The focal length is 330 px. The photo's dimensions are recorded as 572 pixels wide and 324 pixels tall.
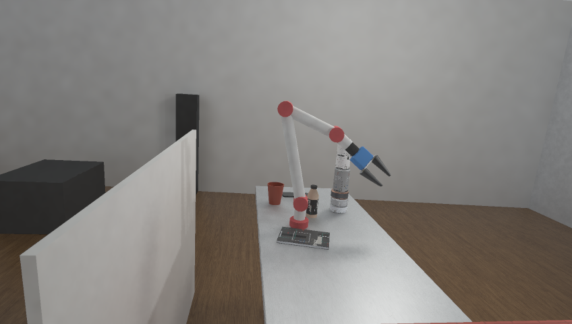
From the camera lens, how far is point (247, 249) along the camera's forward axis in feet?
8.629

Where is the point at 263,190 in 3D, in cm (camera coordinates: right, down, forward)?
(-12.9, 15.9, 185.1)

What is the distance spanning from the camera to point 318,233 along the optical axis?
129.7 cm

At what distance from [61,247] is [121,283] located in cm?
30.6

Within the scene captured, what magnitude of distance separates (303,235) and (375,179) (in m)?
0.365

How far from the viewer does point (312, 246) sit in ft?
3.932

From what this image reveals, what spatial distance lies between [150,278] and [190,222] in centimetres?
74.5

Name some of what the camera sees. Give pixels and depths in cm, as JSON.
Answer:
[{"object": "can", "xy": [341, 180], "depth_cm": 152.6}, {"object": "bottle", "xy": [312, 202], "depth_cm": 146.7}]

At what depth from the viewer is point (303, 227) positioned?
1.346 m

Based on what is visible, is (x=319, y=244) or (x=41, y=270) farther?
(x=319, y=244)

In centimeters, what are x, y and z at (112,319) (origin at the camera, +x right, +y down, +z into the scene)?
(-38.8, 35.3, 72.9)

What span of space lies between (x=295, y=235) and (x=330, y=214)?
12.64 inches

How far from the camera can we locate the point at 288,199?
1.718 metres

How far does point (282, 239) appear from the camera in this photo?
4.026 feet

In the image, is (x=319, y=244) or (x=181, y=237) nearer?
(x=319, y=244)

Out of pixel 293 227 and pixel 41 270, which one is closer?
pixel 41 270

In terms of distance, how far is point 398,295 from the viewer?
94.0 cm

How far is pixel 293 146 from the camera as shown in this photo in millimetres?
1291
